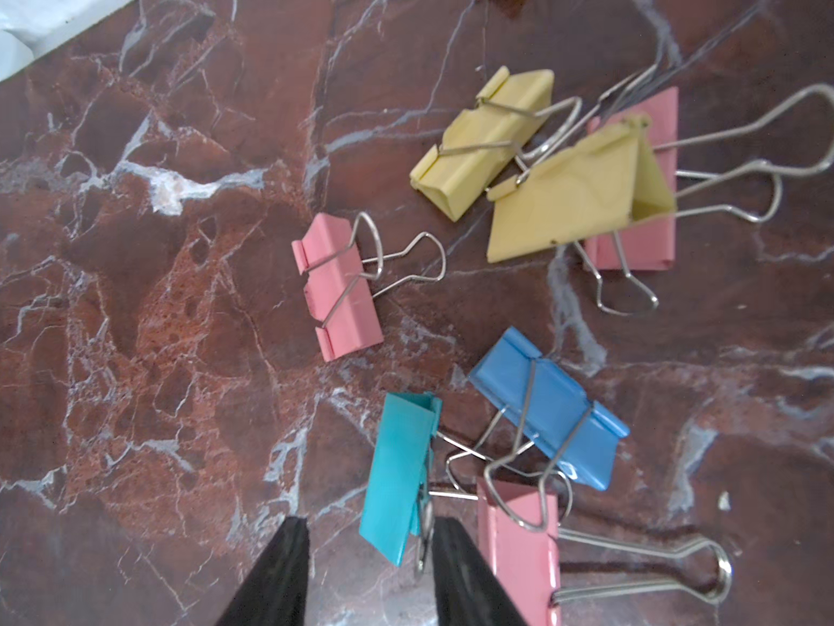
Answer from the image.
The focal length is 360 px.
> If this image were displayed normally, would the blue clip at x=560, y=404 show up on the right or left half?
right
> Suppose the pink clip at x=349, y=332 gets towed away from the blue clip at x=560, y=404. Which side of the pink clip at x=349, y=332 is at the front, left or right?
left
